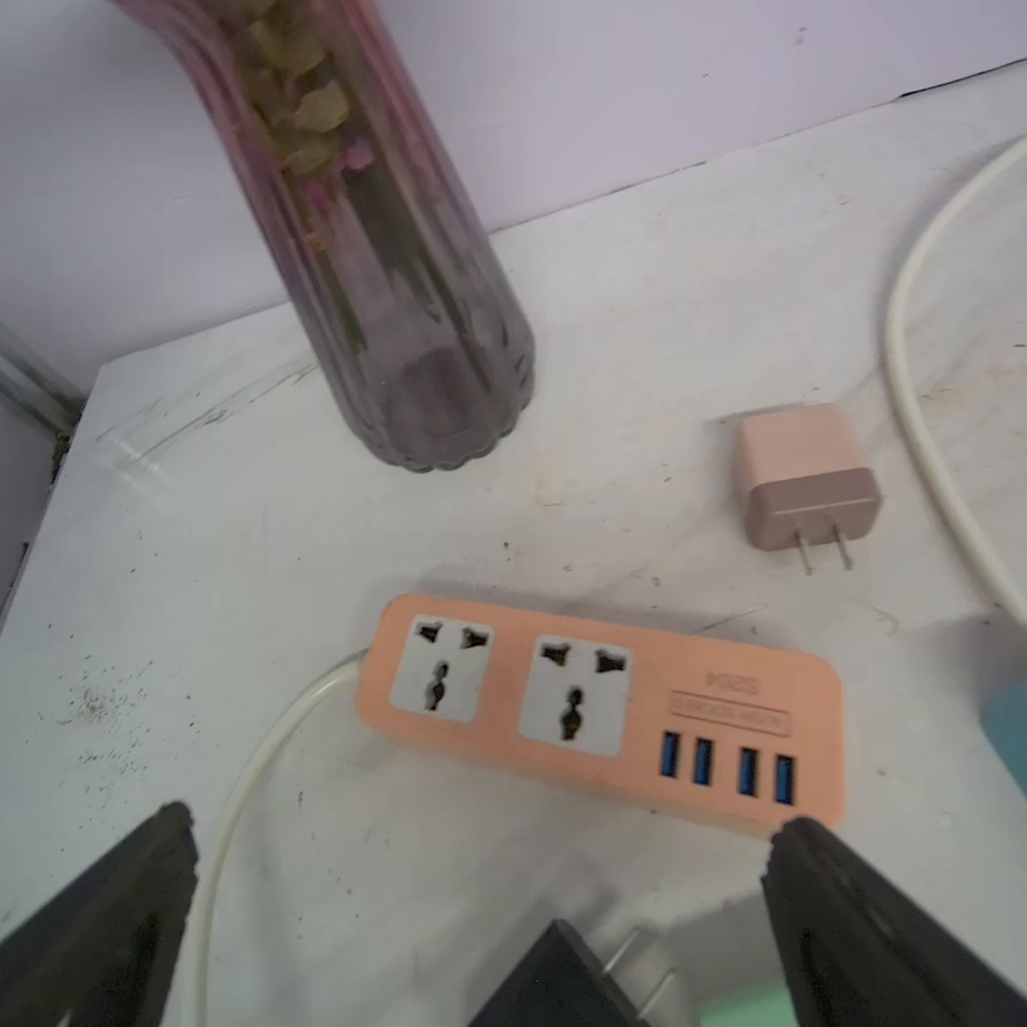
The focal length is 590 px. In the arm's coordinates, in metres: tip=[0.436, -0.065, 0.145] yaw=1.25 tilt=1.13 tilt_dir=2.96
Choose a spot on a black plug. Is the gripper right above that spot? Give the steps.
Black plug: pixel (559, 995)
Going straight down, the gripper lands at: (601, 918)
Error right in the image ≈ -0.010 m
Error up in the image ≈ -0.018 m
Image right, in the arm's axes = (cos(yaw), sin(yaw)) = (cos(1.25), sin(1.25)) = (0.315, 0.949)
Image up, in the arm's axes = (-sin(yaw), cos(yaw)) = (-0.949, 0.315)
Move = error right * image right + error up * image up = -0.010 * (0.315, 0.949) + (-0.018) * (-0.949, 0.315) = (0.014, -0.015) m
Target = tip + move = (0.436, -0.065) + (0.014, -0.015) = (0.450, -0.080) m
Length of the move = sqrt(0.014^2 + (-0.015)^2) = 0.021 m
Lined up (within 0.02 m)? 0.021 >= 0.02, so no
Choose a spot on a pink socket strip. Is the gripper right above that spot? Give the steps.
Pink socket strip: pixel (600, 717)
Going straight down, the gripper lands at: (601, 918)
Error right in the image ≈ 0.010 m
Error up in the image ≈ 0.049 m
Image right, in the arm's axes = (cos(yaw), sin(yaw)) = (cos(1.25), sin(1.25)) = (0.315, 0.949)
Image up, in the arm's axes = (-sin(yaw), cos(yaw)) = (-0.949, 0.315)
Move = error right * image right + error up * image up = 0.010 * (0.315, 0.949) + 0.049 * (-0.949, 0.315) = (-0.043, 0.025) m
Target = tip + move = (0.436, -0.065) + (-0.043, 0.025) = (0.393, -0.040) m
Length of the move = sqrt((-0.043)^2 + 0.025^2) = 0.050 m
Lined up (within 0.02 m)? 0.050 >= 0.02, so no
